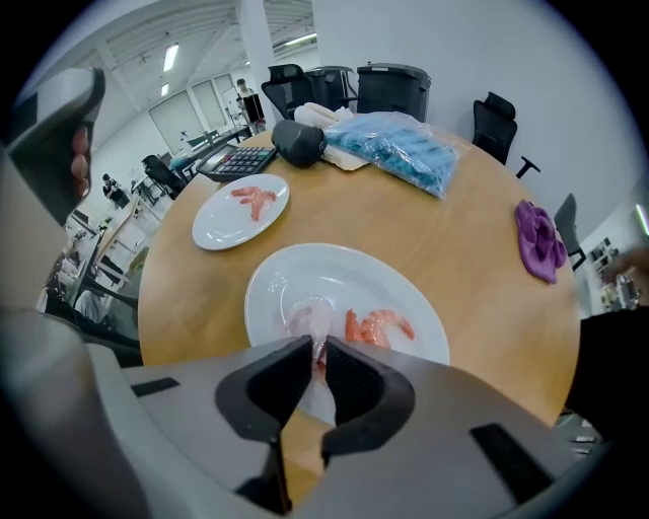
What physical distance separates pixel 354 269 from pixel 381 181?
0.521 ft

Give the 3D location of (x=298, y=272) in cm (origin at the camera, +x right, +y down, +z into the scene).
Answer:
(-2.0, 0.9, 13.5)

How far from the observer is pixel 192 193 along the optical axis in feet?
0.882

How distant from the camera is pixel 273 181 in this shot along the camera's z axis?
0.212m

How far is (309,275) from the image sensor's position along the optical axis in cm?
13.5

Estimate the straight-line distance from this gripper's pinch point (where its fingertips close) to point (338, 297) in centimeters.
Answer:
3.7

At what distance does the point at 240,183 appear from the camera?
22.4 cm

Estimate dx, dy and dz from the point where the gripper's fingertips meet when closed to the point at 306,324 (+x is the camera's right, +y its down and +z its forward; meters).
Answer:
(-0.004, -0.002, 0.014)

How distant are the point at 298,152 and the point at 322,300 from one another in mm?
216

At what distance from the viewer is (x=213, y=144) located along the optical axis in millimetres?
1264

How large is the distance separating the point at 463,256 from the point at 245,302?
226 millimetres

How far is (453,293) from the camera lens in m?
0.117

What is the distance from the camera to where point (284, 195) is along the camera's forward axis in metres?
0.194

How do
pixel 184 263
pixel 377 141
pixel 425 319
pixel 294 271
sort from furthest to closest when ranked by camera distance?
1. pixel 377 141
2. pixel 184 263
3. pixel 294 271
4. pixel 425 319

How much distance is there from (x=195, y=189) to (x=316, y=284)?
14.62 inches

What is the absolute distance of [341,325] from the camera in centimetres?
12.1

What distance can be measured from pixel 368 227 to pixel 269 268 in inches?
4.44

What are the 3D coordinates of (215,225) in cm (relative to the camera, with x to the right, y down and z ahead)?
(-14.7, -5.2, 18.7)

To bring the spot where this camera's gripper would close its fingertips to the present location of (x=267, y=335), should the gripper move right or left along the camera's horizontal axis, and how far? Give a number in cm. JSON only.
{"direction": "left", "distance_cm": 3.5}

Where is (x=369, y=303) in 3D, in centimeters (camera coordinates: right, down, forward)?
(4.0, 3.4, 12.0)

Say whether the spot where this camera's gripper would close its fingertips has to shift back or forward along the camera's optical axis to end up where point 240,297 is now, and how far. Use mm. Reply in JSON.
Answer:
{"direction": "forward", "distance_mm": 31}

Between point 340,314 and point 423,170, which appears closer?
point 340,314

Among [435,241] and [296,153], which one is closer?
[435,241]

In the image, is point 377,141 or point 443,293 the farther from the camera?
point 377,141

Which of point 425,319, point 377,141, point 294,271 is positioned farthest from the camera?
point 377,141

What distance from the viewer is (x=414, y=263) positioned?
0.450ft

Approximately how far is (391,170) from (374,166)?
0.038m
